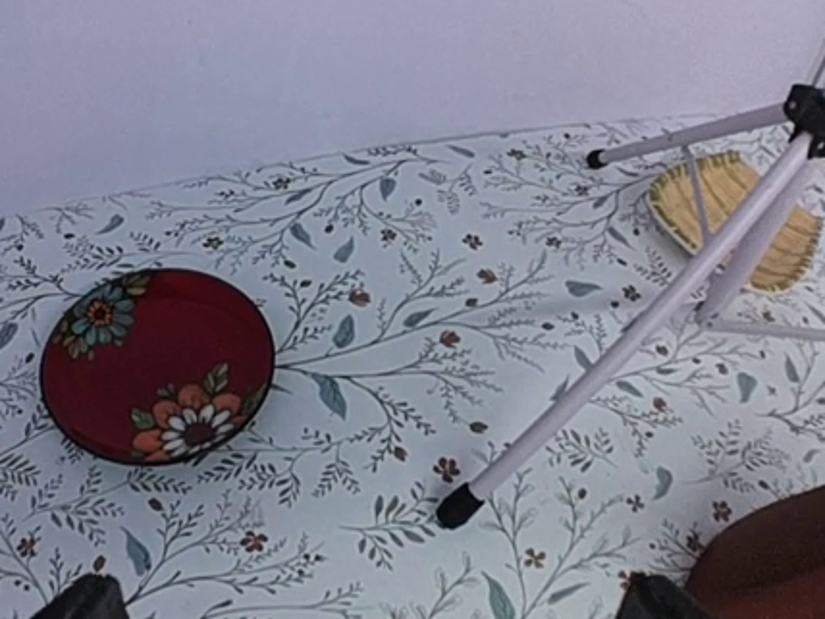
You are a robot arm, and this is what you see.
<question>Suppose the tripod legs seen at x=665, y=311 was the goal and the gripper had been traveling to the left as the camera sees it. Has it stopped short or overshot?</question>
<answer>Overshot.</answer>
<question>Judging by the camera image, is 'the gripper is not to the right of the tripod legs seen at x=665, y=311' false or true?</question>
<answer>True.</answer>
